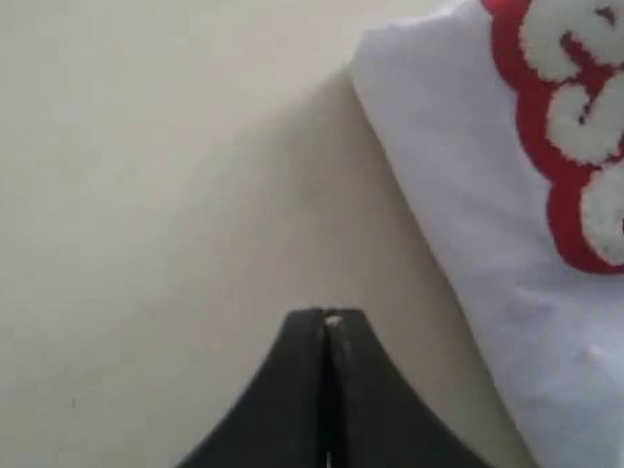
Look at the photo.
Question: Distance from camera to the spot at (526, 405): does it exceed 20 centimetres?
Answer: Yes.

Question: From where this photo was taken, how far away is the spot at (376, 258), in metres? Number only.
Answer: 0.320

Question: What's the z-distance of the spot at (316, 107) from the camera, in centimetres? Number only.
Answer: 33.8

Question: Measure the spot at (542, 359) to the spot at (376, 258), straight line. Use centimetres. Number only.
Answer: 8.5

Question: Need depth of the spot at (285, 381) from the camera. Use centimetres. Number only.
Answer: 9.2

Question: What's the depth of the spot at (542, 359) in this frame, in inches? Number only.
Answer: 11.7

